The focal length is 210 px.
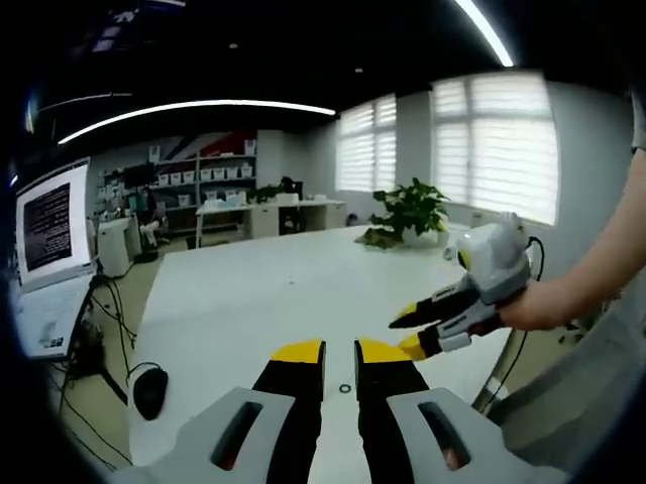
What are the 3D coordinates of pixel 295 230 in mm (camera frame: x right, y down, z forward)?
(-885, -327, 4377)

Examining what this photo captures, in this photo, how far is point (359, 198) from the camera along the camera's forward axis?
4251mm

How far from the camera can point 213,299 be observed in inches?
20.76

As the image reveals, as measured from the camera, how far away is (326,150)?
4.936 metres

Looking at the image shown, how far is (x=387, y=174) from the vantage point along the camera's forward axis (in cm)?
346.2

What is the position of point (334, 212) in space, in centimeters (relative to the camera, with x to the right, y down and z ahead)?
(-5.4, -57.3, 358.7)

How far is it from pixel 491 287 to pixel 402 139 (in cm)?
338.3

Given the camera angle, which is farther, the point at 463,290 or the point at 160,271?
the point at 160,271

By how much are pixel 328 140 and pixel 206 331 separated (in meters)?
5.242

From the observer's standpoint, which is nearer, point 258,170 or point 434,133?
point 434,133

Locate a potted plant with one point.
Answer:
[409,210]

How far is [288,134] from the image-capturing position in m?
5.348

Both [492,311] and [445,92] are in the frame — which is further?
[445,92]

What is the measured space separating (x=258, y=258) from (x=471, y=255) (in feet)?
2.752

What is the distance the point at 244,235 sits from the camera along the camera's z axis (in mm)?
3716

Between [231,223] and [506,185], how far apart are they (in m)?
5.197

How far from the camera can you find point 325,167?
5.053 metres

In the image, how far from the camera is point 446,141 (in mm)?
2332
